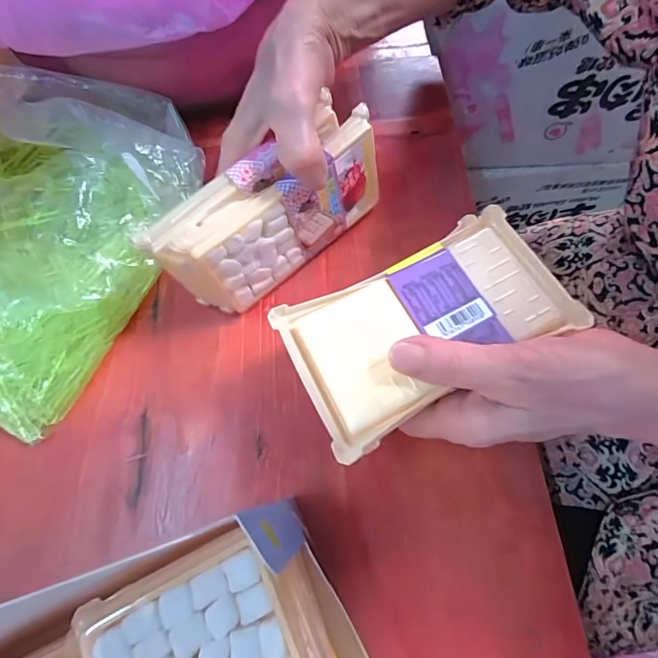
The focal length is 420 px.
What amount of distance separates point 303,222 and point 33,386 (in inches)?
7.41

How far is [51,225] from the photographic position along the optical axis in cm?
27.5

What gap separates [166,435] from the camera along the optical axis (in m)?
0.27

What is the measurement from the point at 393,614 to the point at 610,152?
2.659 feet

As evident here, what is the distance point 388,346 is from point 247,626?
0.12 m

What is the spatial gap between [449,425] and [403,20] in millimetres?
250

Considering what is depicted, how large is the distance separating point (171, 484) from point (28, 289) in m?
0.15

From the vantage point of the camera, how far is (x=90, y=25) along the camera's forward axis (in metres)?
0.22

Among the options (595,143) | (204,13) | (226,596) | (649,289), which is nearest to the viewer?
(226,596)

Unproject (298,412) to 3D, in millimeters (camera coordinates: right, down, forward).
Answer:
(-18, 50, 264)

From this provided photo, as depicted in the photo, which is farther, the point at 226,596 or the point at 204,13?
the point at 204,13

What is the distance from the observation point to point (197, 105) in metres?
0.32

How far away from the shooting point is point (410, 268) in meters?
0.22

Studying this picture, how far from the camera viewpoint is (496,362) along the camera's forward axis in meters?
0.18

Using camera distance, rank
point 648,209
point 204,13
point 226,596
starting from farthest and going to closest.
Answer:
point 648,209, point 204,13, point 226,596

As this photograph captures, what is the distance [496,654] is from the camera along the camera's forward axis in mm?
214

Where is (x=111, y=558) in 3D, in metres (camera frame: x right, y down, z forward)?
(-0.113, 0.118, 0.237)

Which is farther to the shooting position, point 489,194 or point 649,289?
point 489,194

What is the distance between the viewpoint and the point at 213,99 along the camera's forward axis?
31.9cm

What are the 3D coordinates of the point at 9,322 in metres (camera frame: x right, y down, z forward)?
(-0.186, -0.006, 0.253)

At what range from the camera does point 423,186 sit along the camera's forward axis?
30.8 cm

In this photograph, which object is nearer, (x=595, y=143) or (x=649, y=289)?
(x=649, y=289)

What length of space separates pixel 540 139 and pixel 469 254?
0.60 metres
